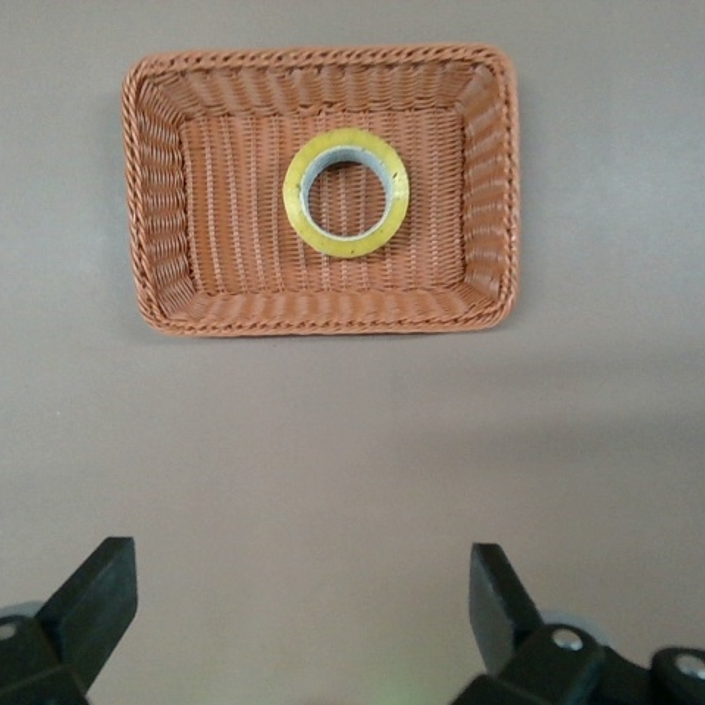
With the gripper opened to 0.2 metres, will the brown basket located at (x=215, y=121) fit between the fingers?
(A) No (B) Yes
(A)
open gripper how much for the tape located at (x=342, y=146)?
(A) 0.16 metres (B) 0.11 metres (C) 0.08 metres
(B)
Quick one: depth of the brown basket located at (x=215, y=121)?
(A) 0.55 metres (B) 1.15 metres
(A)
The brown basket located at (x=215, y=121) is how far from the tape located at (x=342, y=146)?
(A) 0.26 metres (B) 0.07 metres (C) 0.14 metres
(C)
Please report the distance between the lens and the tape located at (x=342, y=146).
(A) 0.50 metres (B) 0.35 metres
(A)
